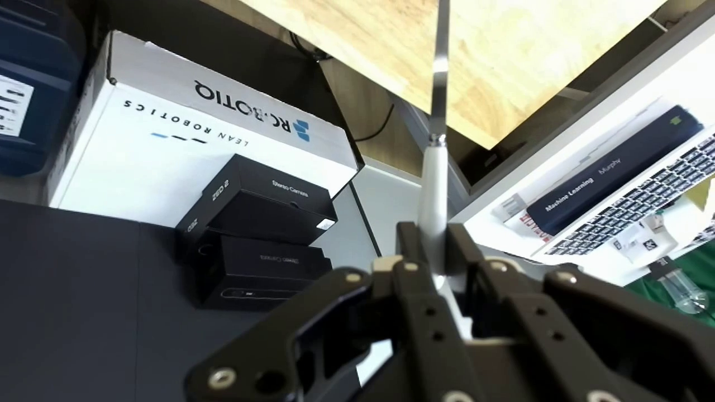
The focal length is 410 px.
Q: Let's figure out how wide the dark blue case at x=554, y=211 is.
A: 48 millimetres
